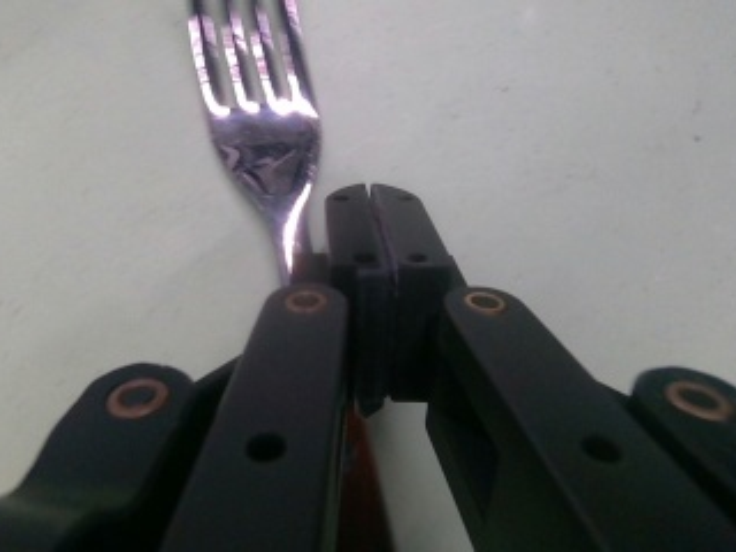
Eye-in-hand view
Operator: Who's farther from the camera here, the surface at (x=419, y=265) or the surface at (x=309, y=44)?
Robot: The surface at (x=309, y=44) is the more distant one.
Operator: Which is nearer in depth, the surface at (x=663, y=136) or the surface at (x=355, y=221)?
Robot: The surface at (x=355, y=221), it seems.
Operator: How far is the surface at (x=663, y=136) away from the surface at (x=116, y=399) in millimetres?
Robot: I get 132 mm.
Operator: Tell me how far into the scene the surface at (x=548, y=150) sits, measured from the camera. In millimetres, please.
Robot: It's 119 mm away.
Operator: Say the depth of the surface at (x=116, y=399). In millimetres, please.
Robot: About 59 mm.
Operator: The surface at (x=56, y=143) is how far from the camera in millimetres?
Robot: It's about 99 mm away.
